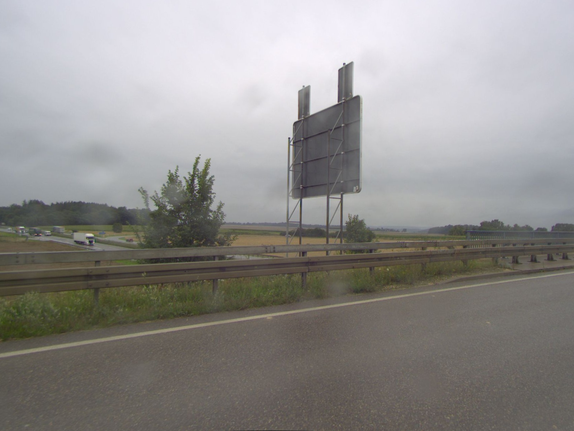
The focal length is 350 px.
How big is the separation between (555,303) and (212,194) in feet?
37.5

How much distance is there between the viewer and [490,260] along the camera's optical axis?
11410 millimetres

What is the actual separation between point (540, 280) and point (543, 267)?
3.03m

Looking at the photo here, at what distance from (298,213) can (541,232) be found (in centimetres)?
1180

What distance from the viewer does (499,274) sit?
9.81 m

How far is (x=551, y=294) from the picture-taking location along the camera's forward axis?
738cm

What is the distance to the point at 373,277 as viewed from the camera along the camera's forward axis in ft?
27.5

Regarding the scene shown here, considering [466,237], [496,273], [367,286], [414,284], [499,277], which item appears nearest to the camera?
[367,286]

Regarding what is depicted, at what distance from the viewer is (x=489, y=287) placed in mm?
7910

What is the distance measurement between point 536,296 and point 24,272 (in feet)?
28.7

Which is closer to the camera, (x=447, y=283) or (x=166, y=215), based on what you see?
(x=447, y=283)

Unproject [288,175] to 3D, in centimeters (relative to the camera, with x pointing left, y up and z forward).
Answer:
(-3, 125, 1141)

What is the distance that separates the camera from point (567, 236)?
15.0 metres

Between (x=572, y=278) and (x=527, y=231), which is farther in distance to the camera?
(x=527, y=231)

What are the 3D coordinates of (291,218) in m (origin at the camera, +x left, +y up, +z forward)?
(-0.12, -0.10, 10.78)

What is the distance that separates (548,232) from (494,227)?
15.4 feet

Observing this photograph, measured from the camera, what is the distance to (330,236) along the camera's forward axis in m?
9.19

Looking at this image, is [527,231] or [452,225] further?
[527,231]

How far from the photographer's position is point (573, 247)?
15.3 metres

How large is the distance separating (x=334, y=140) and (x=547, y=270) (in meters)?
7.42

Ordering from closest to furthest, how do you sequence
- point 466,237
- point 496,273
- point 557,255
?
point 496,273
point 466,237
point 557,255

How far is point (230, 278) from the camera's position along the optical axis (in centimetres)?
696

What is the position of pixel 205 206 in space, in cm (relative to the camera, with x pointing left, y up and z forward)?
(327, 35, 1388)
